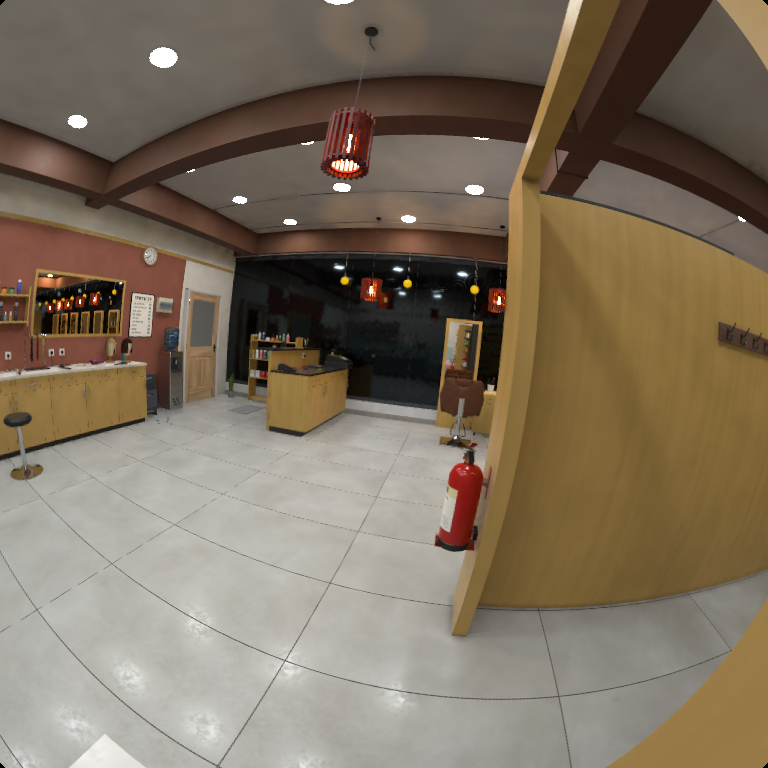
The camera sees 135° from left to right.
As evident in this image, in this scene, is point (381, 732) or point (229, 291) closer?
point (381, 732)

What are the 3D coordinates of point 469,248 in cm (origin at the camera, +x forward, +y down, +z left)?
(513.6, -233.0, -147.1)

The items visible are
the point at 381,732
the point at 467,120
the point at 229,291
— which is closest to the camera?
the point at 381,732

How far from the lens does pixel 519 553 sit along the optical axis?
1.382m

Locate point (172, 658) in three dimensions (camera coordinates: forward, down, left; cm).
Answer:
(81.9, 117.1, 90.2)

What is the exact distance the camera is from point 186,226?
13.129 feet

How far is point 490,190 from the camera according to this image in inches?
135.42

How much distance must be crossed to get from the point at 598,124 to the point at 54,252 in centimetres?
553.6

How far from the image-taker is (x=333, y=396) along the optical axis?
5.178 metres

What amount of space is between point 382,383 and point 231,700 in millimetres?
5259

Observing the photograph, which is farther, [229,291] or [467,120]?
[229,291]

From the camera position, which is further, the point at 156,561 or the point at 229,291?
the point at 229,291

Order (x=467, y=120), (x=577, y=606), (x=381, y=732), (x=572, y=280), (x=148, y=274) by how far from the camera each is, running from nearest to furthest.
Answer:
(x=381, y=732), (x=572, y=280), (x=577, y=606), (x=467, y=120), (x=148, y=274)

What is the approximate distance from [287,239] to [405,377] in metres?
3.546

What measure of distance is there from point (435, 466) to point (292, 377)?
214.8 cm

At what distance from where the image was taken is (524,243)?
1.017 metres

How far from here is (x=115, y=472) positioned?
7.410 ft

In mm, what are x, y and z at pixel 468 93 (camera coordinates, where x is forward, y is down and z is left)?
(1600, -2060, -599)

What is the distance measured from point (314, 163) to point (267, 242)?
3107 millimetres

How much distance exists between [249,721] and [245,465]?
262.6 cm

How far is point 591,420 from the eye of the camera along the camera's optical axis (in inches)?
49.48

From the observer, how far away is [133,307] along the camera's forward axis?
3817mm

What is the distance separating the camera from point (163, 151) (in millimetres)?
2144
